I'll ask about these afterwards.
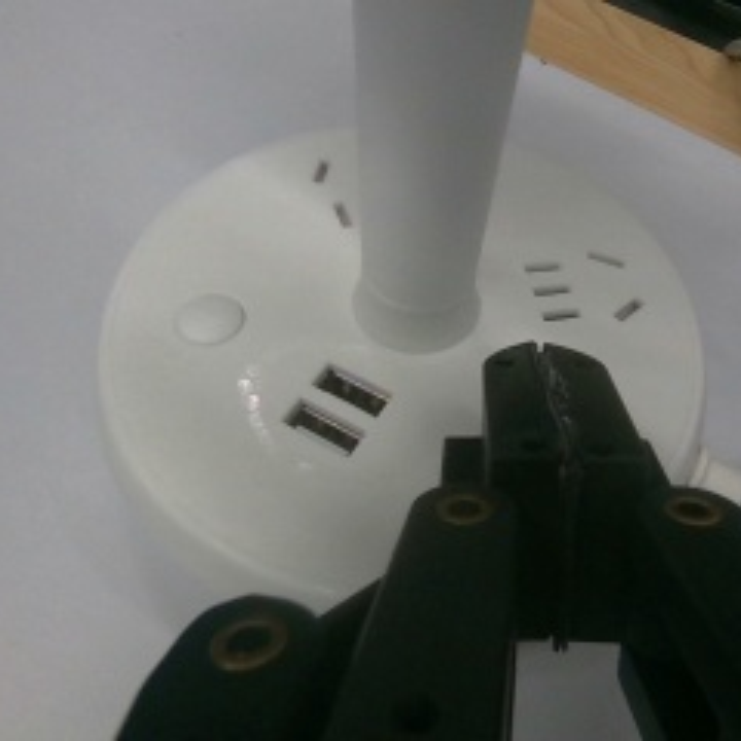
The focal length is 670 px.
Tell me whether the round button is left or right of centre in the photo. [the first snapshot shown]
left

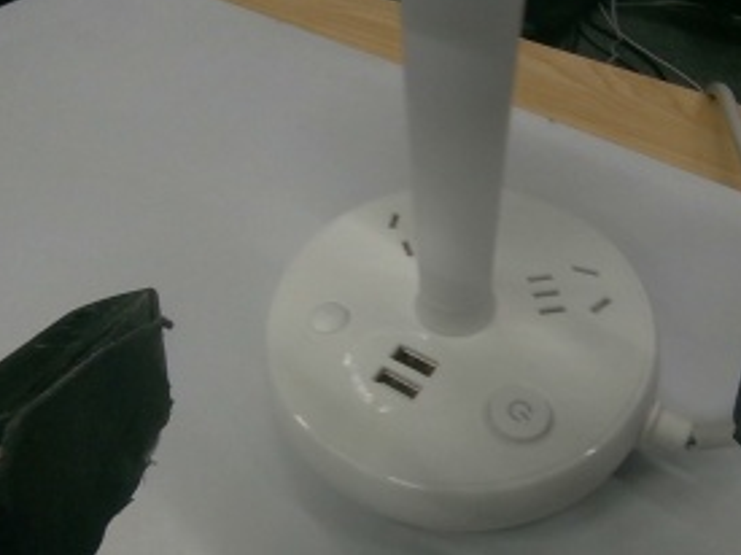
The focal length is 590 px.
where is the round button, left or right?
right

